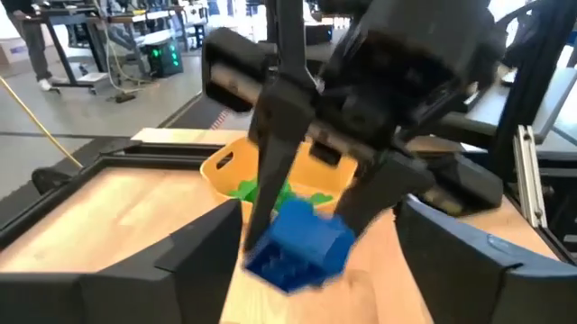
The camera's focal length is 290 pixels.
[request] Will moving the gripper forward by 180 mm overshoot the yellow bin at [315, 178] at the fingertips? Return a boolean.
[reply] false
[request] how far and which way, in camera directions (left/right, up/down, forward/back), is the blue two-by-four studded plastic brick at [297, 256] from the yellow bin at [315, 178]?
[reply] 38 mm to the left, 13 mm down, 367 mm back
